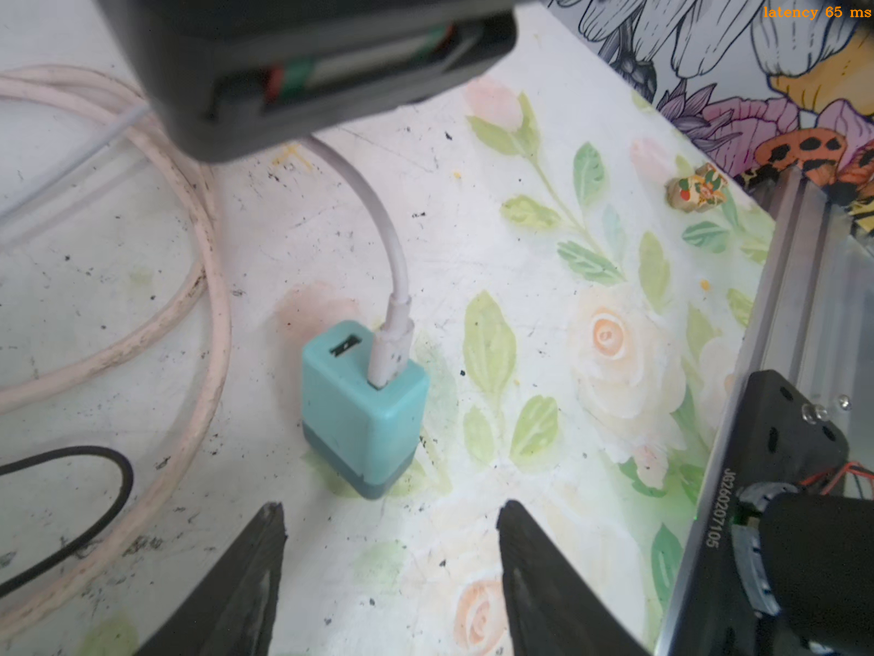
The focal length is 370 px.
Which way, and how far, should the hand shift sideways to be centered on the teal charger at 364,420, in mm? left 8 mm
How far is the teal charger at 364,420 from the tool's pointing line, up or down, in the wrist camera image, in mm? up 7 mm
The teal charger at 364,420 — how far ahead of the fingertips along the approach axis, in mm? roughly 30 mm
